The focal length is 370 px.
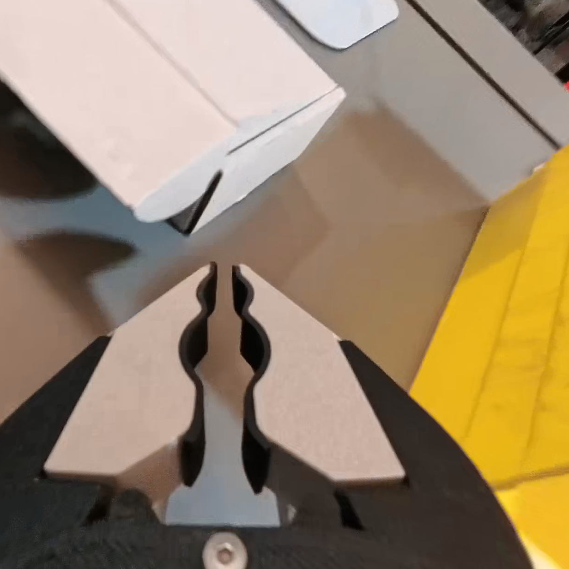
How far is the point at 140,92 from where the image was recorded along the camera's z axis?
125mm

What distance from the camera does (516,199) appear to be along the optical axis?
0.31 metres

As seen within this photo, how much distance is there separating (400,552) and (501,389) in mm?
129

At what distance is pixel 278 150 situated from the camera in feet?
0.64

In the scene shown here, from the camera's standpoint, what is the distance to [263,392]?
0.08m

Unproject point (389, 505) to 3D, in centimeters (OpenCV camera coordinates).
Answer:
(1.6, 3.6, 6.2)

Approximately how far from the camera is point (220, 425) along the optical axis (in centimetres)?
16.1

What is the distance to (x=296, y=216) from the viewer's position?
237 mm

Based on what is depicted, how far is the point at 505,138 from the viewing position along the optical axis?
42.8 cm

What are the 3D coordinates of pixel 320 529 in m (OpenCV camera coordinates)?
(0.005, 0.037, 0.056)

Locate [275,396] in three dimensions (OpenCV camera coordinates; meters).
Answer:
(-0.003, 0.024, 0.078)

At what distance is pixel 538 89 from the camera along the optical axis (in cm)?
53.1

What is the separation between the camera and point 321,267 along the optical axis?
230mm
